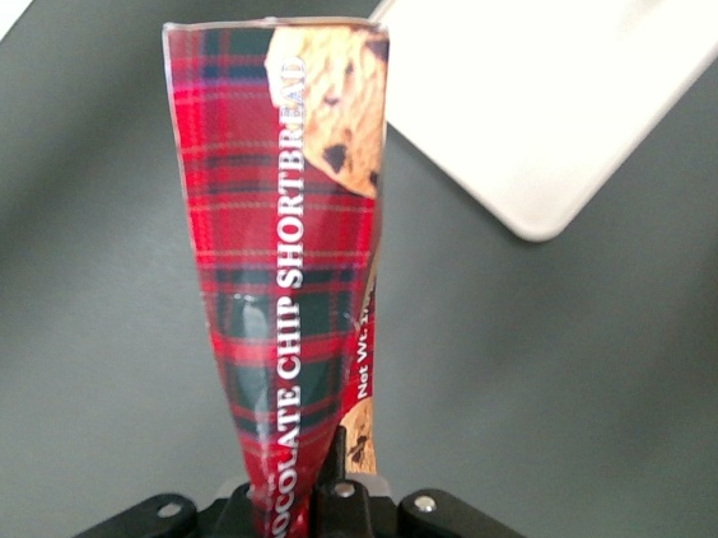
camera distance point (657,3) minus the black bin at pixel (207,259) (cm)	Not visible
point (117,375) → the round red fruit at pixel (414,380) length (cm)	Not found
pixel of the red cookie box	(295,269)
